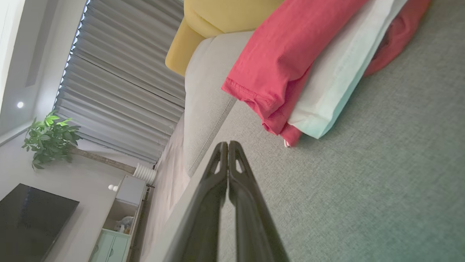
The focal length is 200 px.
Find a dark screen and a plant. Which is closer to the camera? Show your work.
Dark screen: at (19, 221), depth ≈ 198.5 cm
Plant: at (49, 138), depth ≈ 270.9 cm
Comparison: 198.5 < 270.9
Answer: dark screen
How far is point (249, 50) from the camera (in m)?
0.228
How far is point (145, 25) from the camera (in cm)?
320.1
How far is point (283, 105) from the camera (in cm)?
18.3
